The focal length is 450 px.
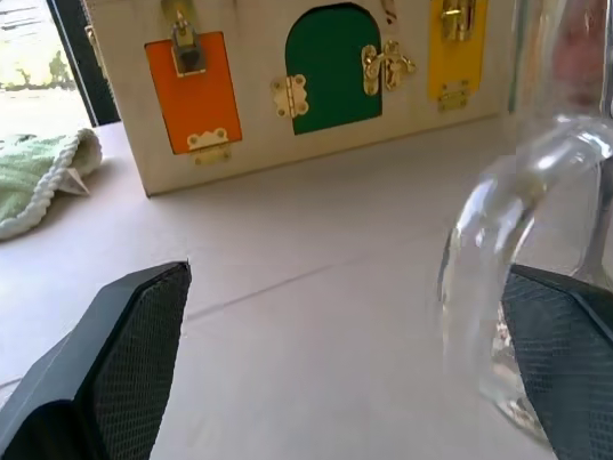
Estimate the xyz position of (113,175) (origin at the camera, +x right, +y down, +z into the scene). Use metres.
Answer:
(-0.153, -0.044, 0.357)

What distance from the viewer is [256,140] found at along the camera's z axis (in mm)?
330

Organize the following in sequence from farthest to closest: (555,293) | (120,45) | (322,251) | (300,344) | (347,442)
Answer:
(120,45), (322,251), (300,344), (347,442), (555,293)

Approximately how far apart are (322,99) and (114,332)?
292mm

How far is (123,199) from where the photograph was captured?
1.018ft

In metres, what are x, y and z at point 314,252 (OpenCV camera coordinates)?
(0.004, 0.011, 0.224)

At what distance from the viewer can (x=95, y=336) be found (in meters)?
0.07

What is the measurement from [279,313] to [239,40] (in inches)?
7.67

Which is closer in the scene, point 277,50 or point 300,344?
point 300,344

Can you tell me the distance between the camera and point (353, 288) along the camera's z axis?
19.6 centimetres

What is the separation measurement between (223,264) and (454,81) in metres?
0.25

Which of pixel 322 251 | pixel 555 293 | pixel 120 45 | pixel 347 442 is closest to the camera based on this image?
pixel 555 293

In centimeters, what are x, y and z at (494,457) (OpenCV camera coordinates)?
(5.1, 6.2, 12.0)

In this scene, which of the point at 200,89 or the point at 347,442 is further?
the point at 200,89

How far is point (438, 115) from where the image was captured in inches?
14.60

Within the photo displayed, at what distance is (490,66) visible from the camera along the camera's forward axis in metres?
0.37

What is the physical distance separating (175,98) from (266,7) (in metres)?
0.08

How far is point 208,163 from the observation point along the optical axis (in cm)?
32.6

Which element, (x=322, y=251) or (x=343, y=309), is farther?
(x=322, y=251)

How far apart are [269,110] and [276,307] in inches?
7.07

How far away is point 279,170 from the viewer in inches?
12.92

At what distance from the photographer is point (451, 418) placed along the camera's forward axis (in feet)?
0.43

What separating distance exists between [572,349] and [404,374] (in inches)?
3.20
